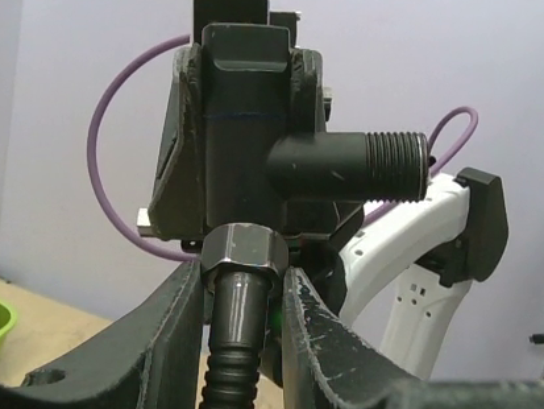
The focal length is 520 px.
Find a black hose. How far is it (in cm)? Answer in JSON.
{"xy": [237, 334], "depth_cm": 13.4}
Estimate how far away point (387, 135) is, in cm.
14.2
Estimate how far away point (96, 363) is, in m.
0.079
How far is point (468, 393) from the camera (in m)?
0.033
